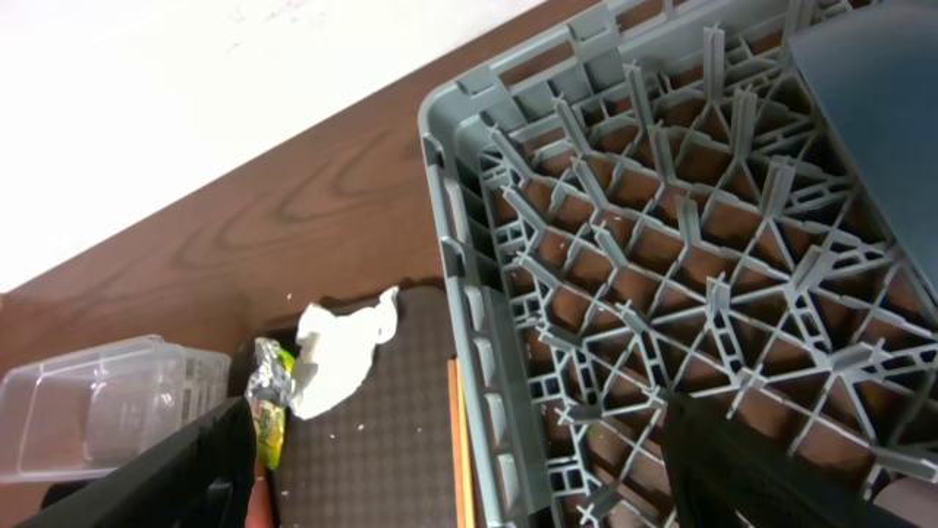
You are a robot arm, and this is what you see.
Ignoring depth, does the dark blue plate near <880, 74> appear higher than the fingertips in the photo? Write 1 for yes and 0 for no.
1
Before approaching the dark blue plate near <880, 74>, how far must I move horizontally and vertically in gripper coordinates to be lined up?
right 143mm; up 62mm
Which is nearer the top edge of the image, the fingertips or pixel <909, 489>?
the fingertips
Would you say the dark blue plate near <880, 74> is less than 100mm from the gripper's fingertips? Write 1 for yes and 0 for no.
0
